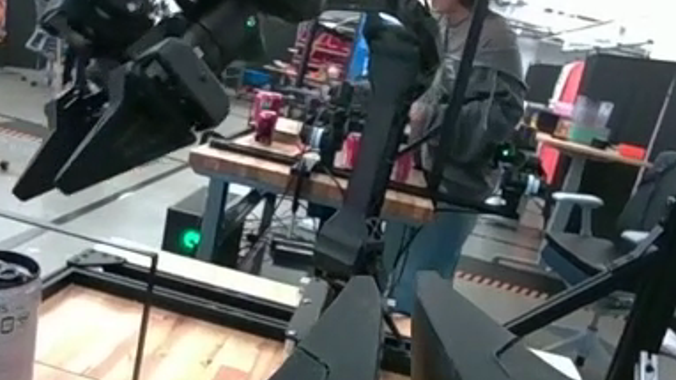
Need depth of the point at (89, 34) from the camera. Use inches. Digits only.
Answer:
14.9
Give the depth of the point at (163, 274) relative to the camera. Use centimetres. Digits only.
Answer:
83.3
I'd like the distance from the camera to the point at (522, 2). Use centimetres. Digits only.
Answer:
495.9
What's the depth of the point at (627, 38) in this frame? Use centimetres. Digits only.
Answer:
473.1
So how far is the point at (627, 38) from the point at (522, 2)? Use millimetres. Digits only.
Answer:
892
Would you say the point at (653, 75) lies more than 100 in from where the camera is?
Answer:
yes
